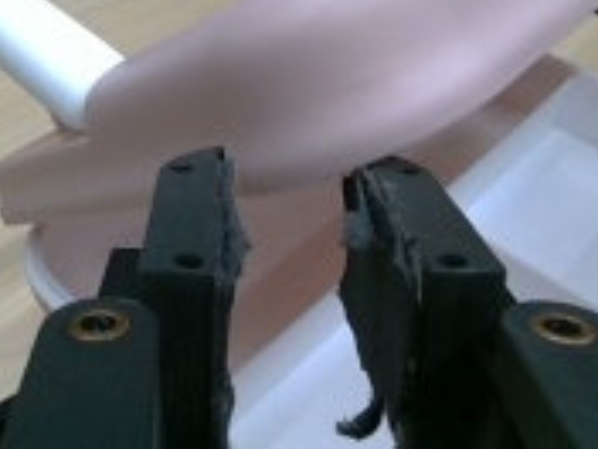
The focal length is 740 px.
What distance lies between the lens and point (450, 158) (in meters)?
0.292

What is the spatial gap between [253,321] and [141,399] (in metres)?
0.175

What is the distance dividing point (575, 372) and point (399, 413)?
21 millimetres

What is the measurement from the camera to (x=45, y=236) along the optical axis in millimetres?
208

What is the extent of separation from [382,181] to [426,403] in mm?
28

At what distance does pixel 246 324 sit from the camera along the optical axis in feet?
0.764

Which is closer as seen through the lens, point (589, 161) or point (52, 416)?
point (52, 416)

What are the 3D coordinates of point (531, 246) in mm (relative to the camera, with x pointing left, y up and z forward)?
(-81, -7, 270)

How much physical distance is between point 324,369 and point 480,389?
150 mm

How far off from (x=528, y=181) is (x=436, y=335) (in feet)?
0.748

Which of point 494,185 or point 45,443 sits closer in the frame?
point 45,443

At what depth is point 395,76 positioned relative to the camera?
0.318 feet

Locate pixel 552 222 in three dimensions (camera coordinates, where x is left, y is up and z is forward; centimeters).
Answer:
(-9.1, 0.1, 27.8)

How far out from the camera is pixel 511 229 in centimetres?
27.4

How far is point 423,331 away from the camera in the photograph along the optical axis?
7.6 centimetres

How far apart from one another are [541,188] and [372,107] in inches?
8.23

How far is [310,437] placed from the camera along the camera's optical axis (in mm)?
208

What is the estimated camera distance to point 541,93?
1.013 feet

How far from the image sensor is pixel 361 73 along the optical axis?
0.313 ft

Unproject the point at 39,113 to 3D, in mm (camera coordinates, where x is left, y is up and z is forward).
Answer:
(166, 71, 455)

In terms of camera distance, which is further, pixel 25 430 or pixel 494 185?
pixel 494 185
